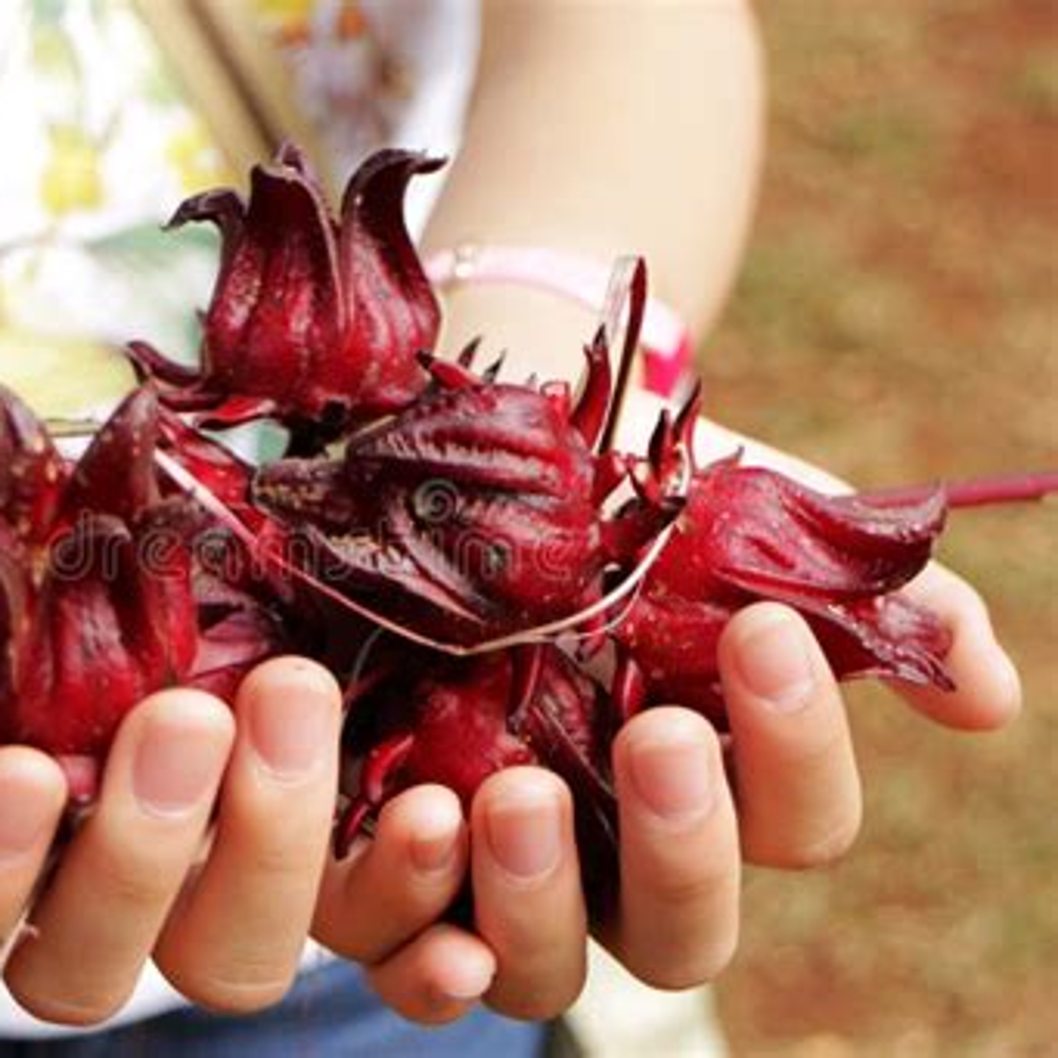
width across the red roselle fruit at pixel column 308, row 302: 4.5 cm
